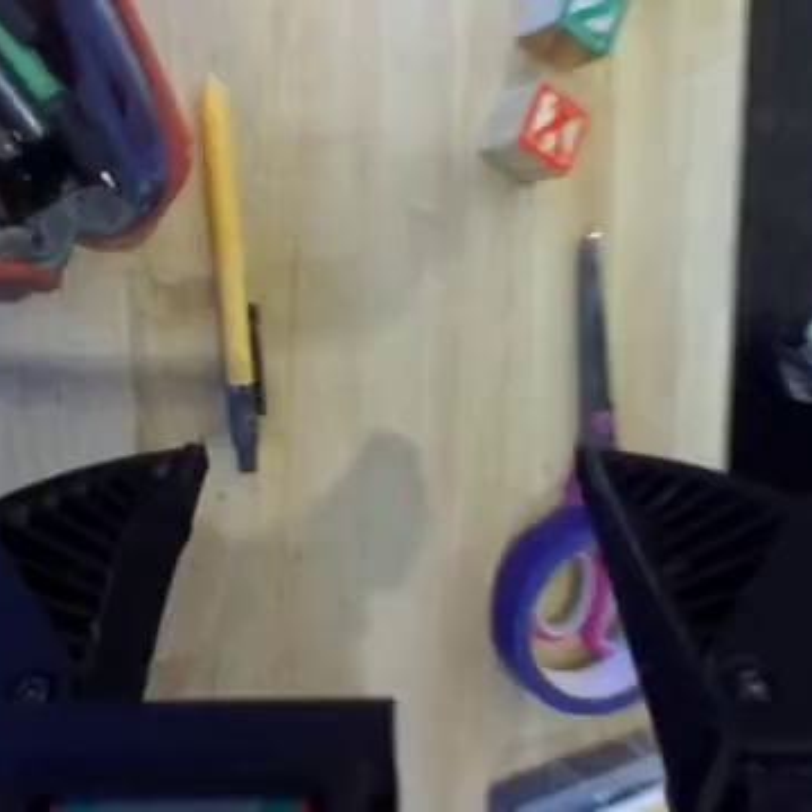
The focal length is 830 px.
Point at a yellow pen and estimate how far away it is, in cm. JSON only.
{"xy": [222, 177], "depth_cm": 30.7}
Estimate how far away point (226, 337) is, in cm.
31.5
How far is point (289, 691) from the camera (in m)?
0.349
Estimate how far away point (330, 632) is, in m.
0.353
